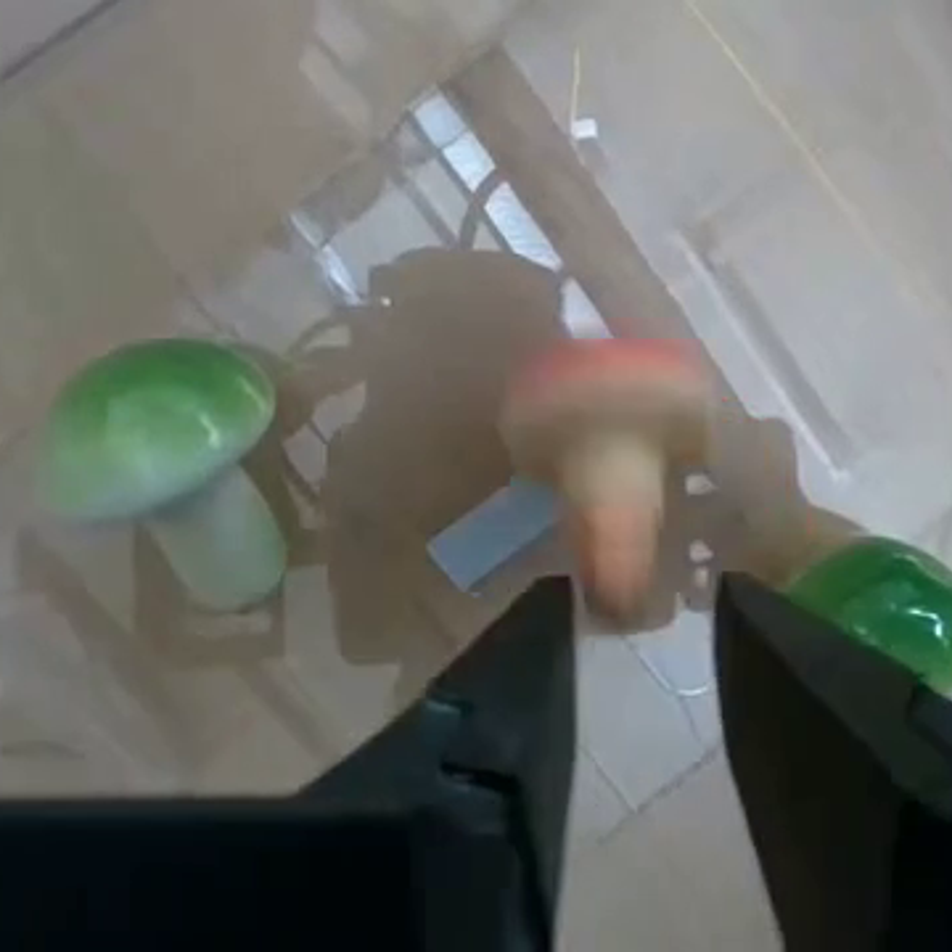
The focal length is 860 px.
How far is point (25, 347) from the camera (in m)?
0.119
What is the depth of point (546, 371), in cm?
11.6
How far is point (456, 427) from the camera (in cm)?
12.8
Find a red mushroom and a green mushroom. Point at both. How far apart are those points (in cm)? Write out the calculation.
Red mushroom: at (609, 400), depth ≈ 11.2 cm
Green mushroom: at (162, 413), depth ≈ 9.7 cm
Gap in the image plane ≈ 5.1 cm
Depth gap = 11.2 - 9.7 = 1.5 cm
Straight-line distance = √(gap in the image plane² + depth gap²) = √(5.1² + 1.5²) = 5.3 cm
